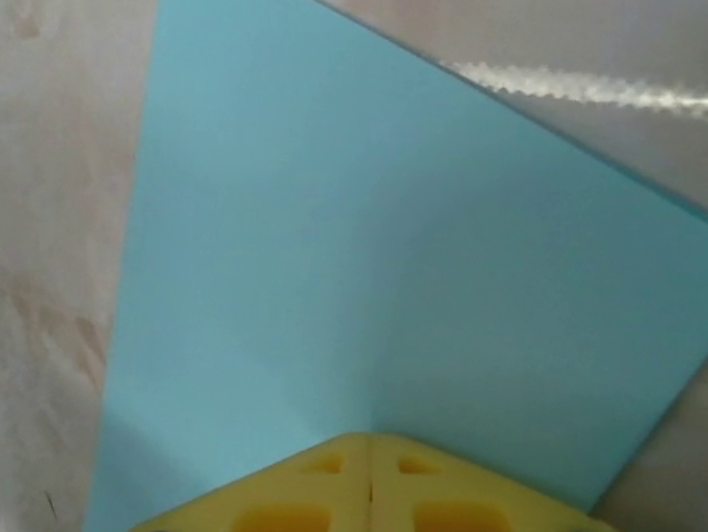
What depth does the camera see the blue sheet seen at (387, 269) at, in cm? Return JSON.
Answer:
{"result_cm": 8.5}
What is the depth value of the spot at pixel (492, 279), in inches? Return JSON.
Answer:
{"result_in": 3.0}
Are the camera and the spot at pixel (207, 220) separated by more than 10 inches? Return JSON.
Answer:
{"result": false}
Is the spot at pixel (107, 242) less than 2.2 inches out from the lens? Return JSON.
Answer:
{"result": false}
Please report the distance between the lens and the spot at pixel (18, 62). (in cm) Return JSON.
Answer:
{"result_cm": 13.9}
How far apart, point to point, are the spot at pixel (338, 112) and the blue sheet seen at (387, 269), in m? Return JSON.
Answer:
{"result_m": 0.022}
